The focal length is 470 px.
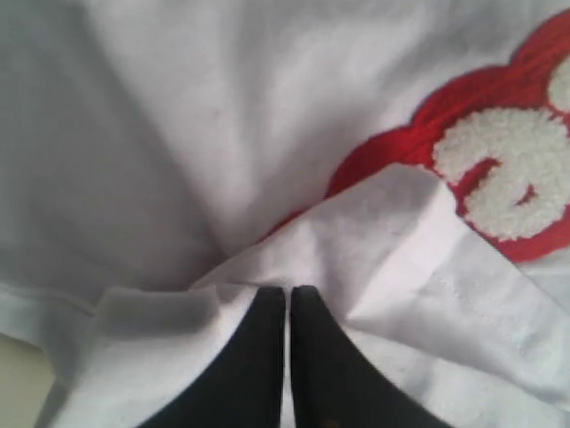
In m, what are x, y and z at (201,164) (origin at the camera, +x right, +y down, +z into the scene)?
(-0.025, -0.015, 0.140)

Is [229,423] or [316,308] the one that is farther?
[316,308]

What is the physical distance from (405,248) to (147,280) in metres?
0.080

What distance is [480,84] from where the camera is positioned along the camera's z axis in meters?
0.140

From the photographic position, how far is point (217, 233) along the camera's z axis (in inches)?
5.84

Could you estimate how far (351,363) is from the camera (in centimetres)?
8.2

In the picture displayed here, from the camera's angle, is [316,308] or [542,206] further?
[542,206]

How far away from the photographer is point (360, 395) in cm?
7.3

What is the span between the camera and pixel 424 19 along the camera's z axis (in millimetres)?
137

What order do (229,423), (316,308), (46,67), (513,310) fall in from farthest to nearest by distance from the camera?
(513,310) > (46,67) > (316,308) > (229,423)

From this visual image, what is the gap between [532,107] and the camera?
0.457ft

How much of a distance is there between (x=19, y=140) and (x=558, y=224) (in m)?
0.168

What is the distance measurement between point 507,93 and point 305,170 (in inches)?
2.54

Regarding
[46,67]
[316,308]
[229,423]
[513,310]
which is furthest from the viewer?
[513,310]

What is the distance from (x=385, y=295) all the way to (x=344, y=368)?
7.3 cm

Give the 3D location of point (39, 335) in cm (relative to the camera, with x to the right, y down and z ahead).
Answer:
(-7.2, 3.5, 14.0)

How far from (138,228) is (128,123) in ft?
0.107

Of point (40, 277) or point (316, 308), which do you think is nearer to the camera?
point (316, 308)

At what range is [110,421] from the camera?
14.4 centimetres

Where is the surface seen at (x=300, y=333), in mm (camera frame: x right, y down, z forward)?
(3, 24, 94)

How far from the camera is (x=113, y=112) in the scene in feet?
0.447

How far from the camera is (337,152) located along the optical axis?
0.148 meters

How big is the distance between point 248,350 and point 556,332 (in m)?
0.135
